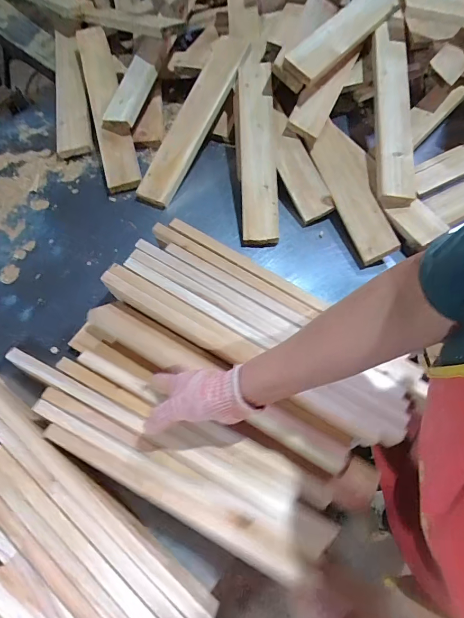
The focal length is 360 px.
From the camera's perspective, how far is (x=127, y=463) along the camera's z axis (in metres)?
0.482

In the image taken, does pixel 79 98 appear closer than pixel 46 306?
No

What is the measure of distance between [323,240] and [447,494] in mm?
555

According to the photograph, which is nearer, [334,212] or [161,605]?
[161,605]

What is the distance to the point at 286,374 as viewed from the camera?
15.48 inches

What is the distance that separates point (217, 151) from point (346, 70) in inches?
13.26

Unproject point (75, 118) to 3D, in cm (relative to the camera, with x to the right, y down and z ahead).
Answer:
(-35.9, -44.0, 90.5)

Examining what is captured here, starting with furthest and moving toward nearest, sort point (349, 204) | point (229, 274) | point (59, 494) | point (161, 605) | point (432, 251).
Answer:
1. point (349, 204)
2. point (229, 274)
3. point (59, 494)
4. point (161, 605)
5. point (432, 251)

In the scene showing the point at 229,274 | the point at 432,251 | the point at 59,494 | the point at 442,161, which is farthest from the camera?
the point at 442,161

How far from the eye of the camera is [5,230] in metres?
0.795

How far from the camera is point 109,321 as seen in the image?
0.606 metres

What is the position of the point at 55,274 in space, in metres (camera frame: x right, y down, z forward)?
(-0.332, -0.063, 0.728)

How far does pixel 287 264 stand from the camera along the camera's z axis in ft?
2.306

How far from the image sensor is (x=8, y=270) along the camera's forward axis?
0.737m

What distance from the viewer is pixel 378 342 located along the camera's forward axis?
1.161 feet

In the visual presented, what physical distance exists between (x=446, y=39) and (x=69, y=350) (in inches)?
42.83

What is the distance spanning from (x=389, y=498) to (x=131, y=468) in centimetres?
53.7

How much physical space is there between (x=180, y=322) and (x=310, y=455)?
0.918ft

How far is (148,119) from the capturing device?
89.3 centimetres

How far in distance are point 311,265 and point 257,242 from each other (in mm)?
116

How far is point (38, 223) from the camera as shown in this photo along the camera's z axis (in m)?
0.795

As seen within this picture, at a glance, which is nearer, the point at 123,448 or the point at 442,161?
the point at 123,448

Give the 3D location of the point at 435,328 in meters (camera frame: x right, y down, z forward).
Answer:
(0.197, 0.019, 0.333)
